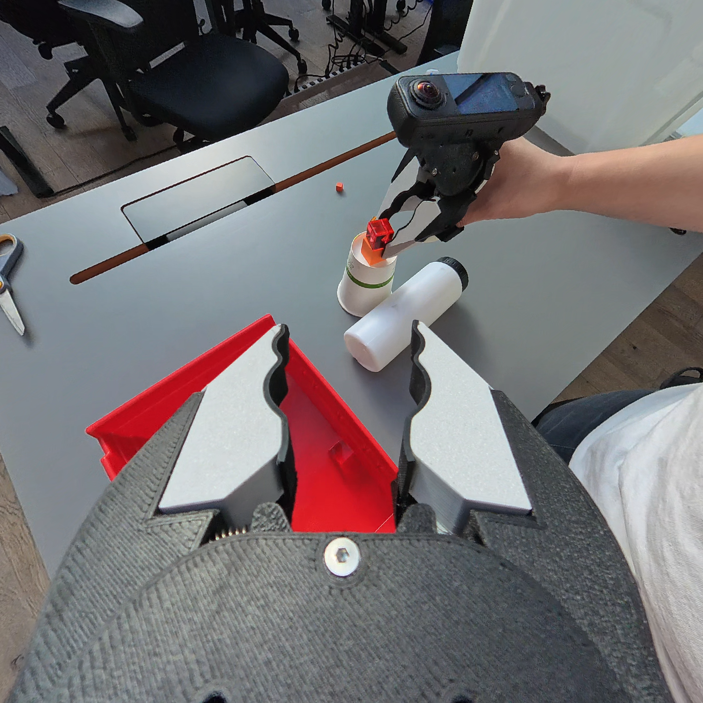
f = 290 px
**Question:** nearer the camera? the surface at 546,208 or the surface at 454,519
A. the surface at 454,519 B. the surface at 546,208
**Answer:** A

**Question:** Could you figure out which of the surface at 349,534 and the surface at 32,152 is farther away?
A. the surface at 349,534 B. the surface at 32,152
**Answer:** B

**Question:** Where along the depth axis is the surface at 613,249, counting from the camera?
A. 114.8 centimeters B. 13.9 centimeters C. 56.8 centimeters D. 28.1 centimeters
**Answer:** C

